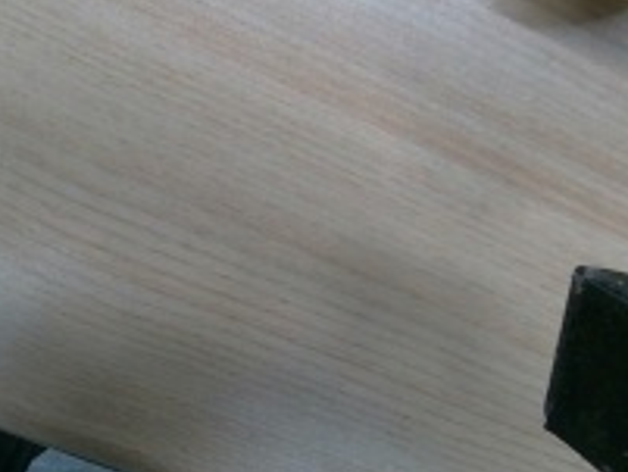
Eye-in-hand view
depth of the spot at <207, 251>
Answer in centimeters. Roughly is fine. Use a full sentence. In this image, the depth of the spot at <207, 251> is roughly 12 cm.
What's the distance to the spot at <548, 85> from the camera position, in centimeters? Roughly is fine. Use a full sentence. In this image, the depth of the spot at <548, 85> is roughly 13 cm.
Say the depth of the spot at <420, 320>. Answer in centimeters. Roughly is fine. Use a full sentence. Seen from the camera, the spot at <420, 320> lies at a depth of 13 cm.
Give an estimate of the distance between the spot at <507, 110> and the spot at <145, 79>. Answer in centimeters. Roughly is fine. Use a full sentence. The segment joining the spot at <507, 110> and the spot at <145, 79> has a length of 6 cm.
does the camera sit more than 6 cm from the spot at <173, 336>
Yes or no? Yes
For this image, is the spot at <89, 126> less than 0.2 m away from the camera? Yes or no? Yes
